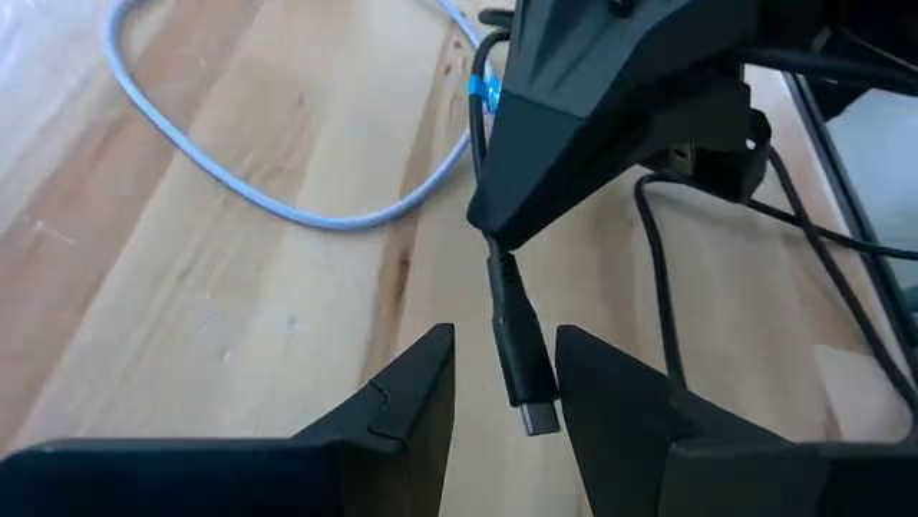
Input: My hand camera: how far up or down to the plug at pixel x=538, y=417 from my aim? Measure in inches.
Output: down by 0.3
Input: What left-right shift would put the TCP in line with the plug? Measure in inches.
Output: right by 0.2
